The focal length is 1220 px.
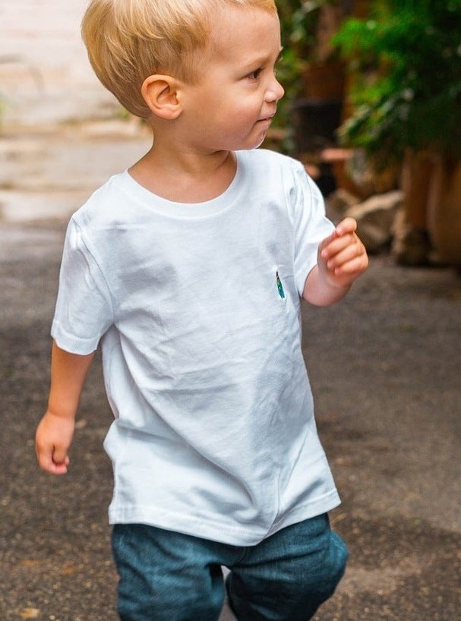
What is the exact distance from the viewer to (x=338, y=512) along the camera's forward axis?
8.80 ft

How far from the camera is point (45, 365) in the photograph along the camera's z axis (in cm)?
405

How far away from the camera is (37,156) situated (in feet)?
31.5

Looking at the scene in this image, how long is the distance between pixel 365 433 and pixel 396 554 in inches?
32.2

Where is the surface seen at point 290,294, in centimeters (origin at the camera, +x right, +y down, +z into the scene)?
(9, -2, 174)

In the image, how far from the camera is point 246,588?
69.2 inches

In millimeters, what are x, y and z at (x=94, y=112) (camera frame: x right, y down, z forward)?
(-1265, -1842, 11275)

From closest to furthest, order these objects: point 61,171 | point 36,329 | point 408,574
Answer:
point 408,574
point 36,329
point 61,171

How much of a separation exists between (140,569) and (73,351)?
31 cm

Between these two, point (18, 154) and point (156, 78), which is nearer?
point (156, 78)

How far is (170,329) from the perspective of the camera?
167cm

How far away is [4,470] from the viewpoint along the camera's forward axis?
2.98 m

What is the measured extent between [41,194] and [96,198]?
24.7 feet

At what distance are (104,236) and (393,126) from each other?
12.2 ft

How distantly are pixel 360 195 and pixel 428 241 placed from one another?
1.07m

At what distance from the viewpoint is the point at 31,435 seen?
10.7 ft

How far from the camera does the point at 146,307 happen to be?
168 cm

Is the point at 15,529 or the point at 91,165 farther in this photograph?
the point at 91,165

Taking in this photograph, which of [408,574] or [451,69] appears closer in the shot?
[408,574]

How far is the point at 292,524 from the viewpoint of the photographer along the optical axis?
1.73 meters

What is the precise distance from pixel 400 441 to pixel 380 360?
898 millimetres

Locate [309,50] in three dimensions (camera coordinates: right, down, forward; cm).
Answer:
(52, -171, 800)

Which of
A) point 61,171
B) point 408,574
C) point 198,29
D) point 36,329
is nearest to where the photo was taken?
point 198,29
